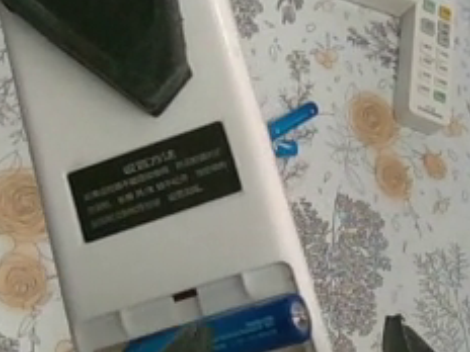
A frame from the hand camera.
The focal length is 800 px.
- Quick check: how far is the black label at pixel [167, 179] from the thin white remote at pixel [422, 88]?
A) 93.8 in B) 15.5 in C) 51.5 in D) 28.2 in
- B
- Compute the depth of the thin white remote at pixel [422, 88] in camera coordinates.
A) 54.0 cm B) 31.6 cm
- A
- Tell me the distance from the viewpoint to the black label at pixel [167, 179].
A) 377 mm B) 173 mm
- B
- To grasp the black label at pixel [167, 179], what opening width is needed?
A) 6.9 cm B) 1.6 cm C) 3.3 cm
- B
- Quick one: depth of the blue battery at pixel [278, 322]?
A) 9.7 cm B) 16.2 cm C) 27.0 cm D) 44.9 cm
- B
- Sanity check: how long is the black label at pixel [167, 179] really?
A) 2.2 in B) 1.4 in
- B
